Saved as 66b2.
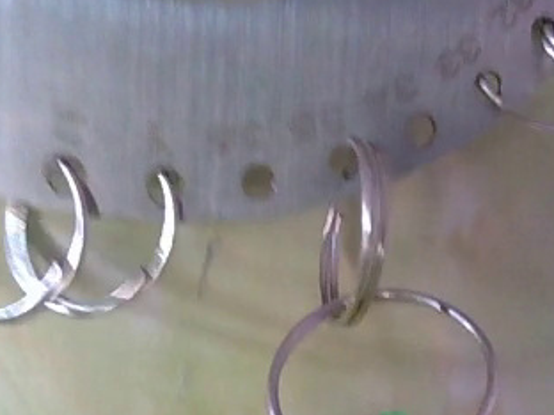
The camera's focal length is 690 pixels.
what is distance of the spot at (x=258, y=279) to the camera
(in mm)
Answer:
103 millimeters.
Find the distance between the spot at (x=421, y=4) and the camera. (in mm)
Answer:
96 millimeters.
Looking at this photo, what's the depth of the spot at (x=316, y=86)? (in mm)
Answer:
95 millimeters.
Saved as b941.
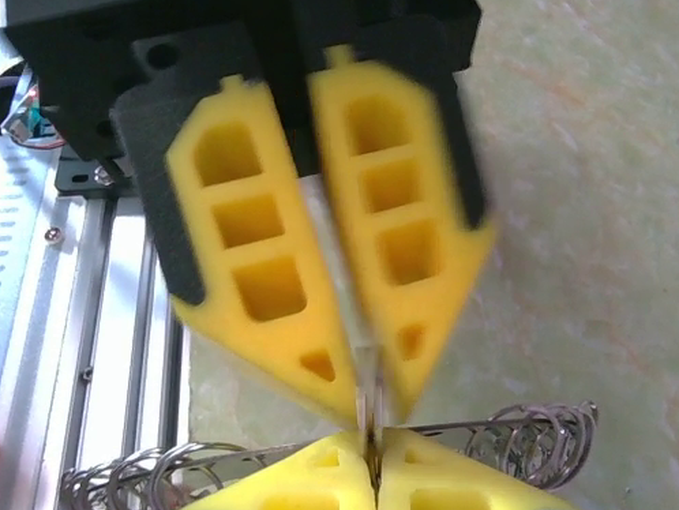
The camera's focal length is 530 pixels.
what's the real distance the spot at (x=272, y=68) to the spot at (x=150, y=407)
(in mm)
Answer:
233 millimeters.
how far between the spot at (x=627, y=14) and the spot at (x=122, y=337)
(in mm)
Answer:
491 millimeters.
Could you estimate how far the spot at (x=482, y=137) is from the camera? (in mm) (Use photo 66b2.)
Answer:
106 millimeters.
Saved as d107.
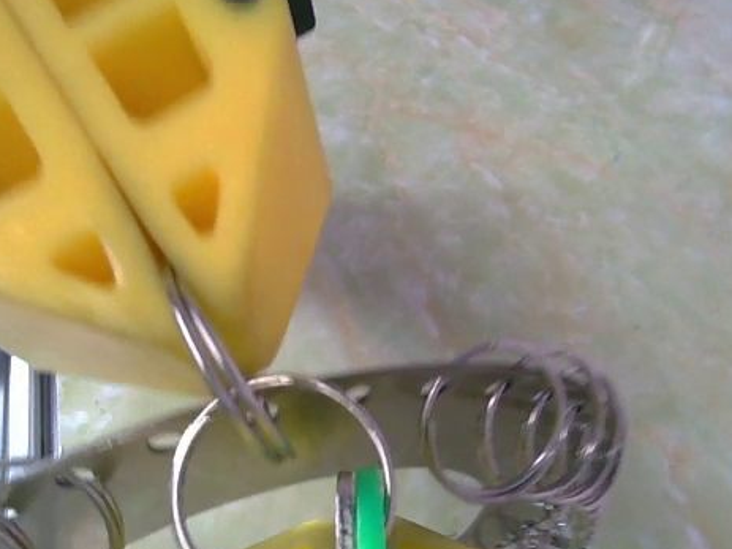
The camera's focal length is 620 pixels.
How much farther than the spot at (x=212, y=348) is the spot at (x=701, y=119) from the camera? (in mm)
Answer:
382 millimeters.
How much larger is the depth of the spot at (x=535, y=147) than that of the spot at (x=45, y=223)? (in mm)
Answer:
362 millimeters.
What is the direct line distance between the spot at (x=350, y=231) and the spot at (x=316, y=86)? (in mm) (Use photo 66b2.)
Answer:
23 millimeters.
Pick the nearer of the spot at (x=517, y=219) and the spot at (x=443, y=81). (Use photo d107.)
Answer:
The spot at (x=517, y=219).
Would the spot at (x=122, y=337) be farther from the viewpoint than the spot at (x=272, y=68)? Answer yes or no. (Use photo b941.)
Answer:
Yes.
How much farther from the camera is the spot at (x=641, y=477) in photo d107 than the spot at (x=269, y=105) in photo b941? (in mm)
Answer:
180 millimeters.
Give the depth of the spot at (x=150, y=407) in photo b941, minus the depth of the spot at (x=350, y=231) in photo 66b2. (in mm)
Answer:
189 millimeters.
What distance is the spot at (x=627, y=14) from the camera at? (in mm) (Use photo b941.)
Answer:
461 millimeters.
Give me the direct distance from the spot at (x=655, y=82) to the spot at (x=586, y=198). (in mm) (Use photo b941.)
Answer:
145 millimeters.
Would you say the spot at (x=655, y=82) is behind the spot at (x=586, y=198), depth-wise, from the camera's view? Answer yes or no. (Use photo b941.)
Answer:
Yes.
